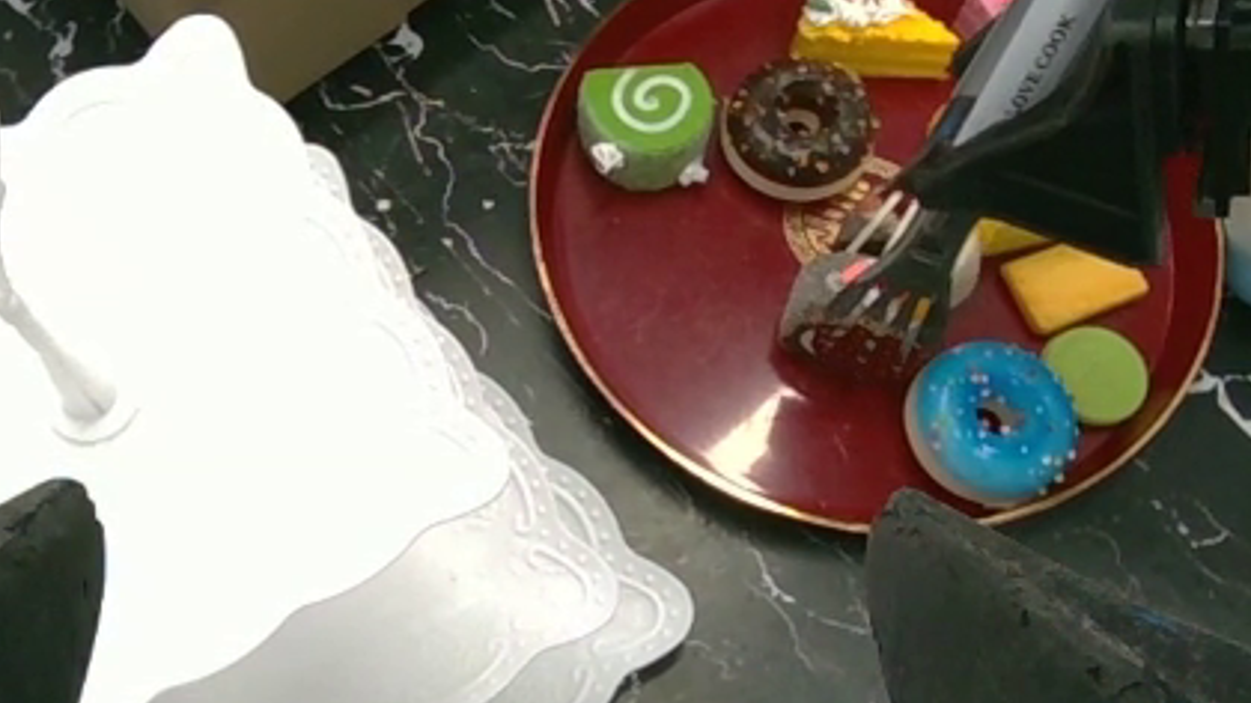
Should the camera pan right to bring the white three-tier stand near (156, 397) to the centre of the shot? no
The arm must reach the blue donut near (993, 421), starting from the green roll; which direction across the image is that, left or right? right
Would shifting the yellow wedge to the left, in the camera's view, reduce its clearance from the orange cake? no
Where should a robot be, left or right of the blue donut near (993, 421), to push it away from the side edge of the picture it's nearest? right
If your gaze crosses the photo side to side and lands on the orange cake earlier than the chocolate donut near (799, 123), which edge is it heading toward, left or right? left
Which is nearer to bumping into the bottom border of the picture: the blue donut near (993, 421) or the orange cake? the blue donut
